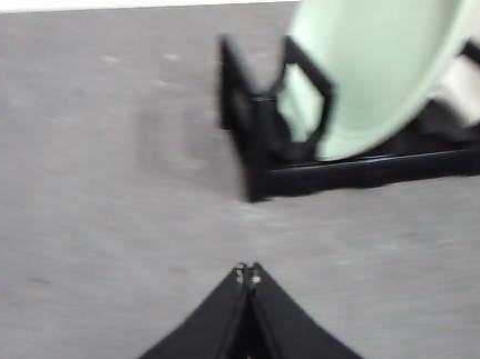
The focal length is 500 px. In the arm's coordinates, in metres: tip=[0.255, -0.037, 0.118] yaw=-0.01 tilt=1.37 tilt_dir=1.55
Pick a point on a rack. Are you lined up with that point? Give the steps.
Rack: at (329, 167)
Going straight down, the gripper lands: below the image
Error right in the image ≈ 0.060 m
Error up in the image ≈ 0.202 m
Image right, in the arm's axes = (cos(yaw), sin(yaw)) = (cos(-0.01), sin(-0.01)) = (1.000, -0.010)
Image up, in the arm's axes = (-sin(yaw), cos(yaw)) = (0.010, 1.000)
Move = error right * image right + error up * image up = 0.060 * (1.000, -0.010) + 0.202 * (0.010, 1.000) = (0.062, 0.201) m
New position = tip + move = (0.255, -0.037) + (0.062, 0.201) = (0.317, 0.164) m
Distance to move = sqrt(0.062^2 + 0.201^2) = 0.210 m
Lined up (within 0.02 m)? 0.210 >= 0.02, so no
